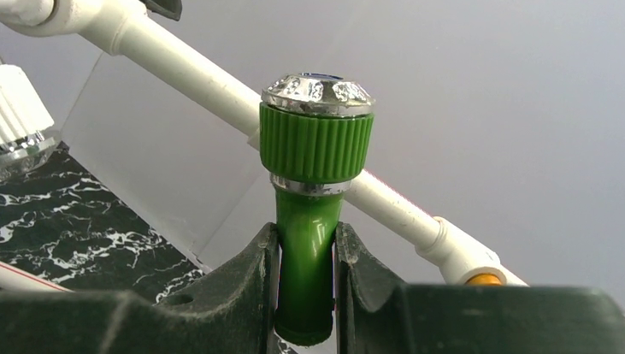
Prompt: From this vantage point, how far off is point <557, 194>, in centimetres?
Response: Point <557, 194> sits about 58.7 centimetres away.

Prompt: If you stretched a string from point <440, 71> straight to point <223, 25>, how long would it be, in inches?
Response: Best guess: 15.6 inches.

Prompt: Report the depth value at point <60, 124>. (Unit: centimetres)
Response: It's 78.7 centimetres away.

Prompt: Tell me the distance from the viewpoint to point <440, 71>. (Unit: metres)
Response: I'd estimate 0.609 metres.

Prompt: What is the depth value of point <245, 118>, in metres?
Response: Around 0.228 metres.

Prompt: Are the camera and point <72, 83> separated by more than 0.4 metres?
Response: Yep

